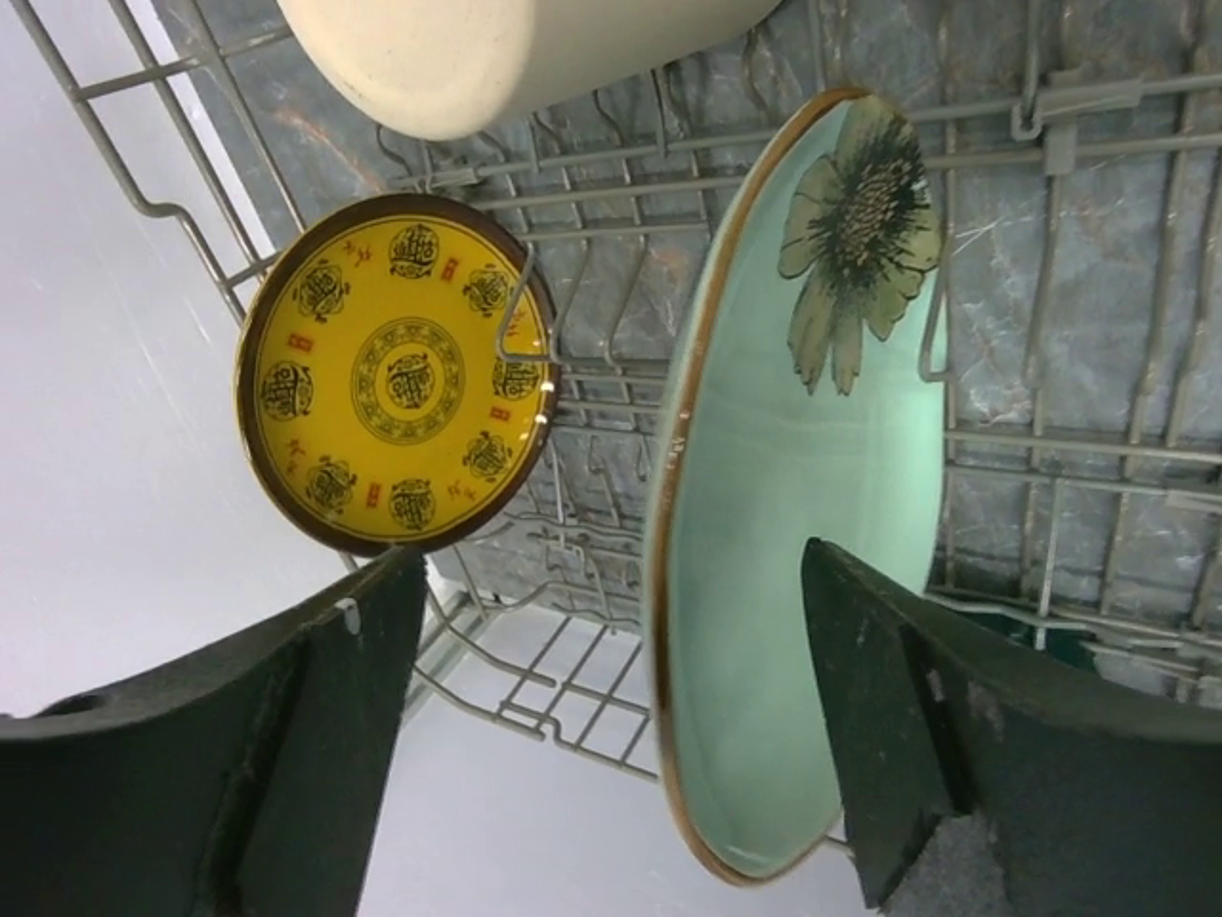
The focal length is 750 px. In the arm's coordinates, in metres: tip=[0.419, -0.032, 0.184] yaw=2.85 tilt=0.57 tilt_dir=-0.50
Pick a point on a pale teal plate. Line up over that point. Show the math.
Pale teal plate: at (783, 457)
Going straight down, the gripper lands at: (879, 223)
Gap right in the picture ≈ 0.015 m (measured in the arm's xy plane; from this camera angle, the point appears left of the landing spot)
Gap up in the picture ≈ -0.011 m
Picture right, in the arm's axes = (cos(yaw), sin(yaw)) = (cos(2.85), sin(2.85)) = (-0.958, 0.287)
Picture up, in the arm's axes = (-sin(yaw), cos(yaw)) = (-0.287, -0.958)
Move = gap right × picture right + gap up × picture up = 0.015 × (-0.958, 0.287) + (-0.011) × (-0.287, -0.958) = (-0.011, 0.015) m
Goal = tip + move = (0.419, -0.032) + (-0.011, 0.015) = (0.408, -0.017) m
Distance to move = √((-0.011)² + 0.015²) = 0.019 m
Lined up before the move (within 0.02 m)? 0.019 < 0.02, so yes
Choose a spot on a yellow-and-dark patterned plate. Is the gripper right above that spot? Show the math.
Yellow-and-dark patterned plate: at (392, 430)
Going straight down, the gripper lands at: (879, 223)
Gap right in the picture ≈ -0.159 m
Gap up in the picture ≈ -0.097 m
Picture right, in the arm's axes = (cos(yaw), sin(yaw)) = (cos(2.85), sin(2.85)) = (-0.958, 0.287)
Picture up, in the arm's axes = (-sin(yaw), cos(yaw)) = (-0.287, -0.958)
Move = gap right × picture right + gap up × picture up = -0.159 × (-0.958, 0.287) + (-0.097) × (-0.287, -0.958) = (0.180, 0.047) m
Goal = tip + move = (0.419, -0.032) + (0.180, 0.047) = (0.599, 0.015) m
Distance to move = √(0.180² + 0.047²) = 0.186 m
Lined up (within 0.02 m)? 0.186 ≥ 0.02, so no
